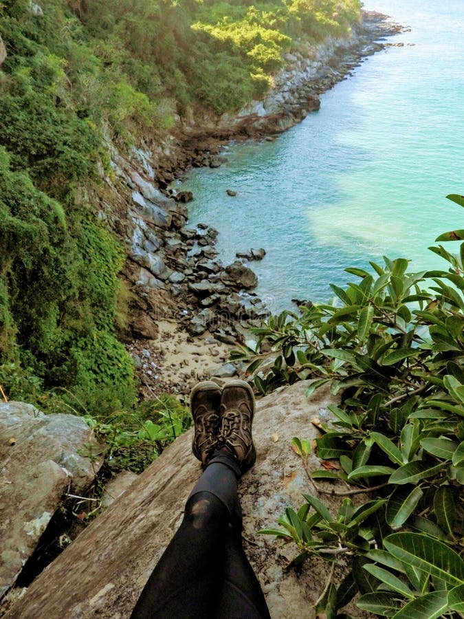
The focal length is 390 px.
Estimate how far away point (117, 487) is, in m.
2.539
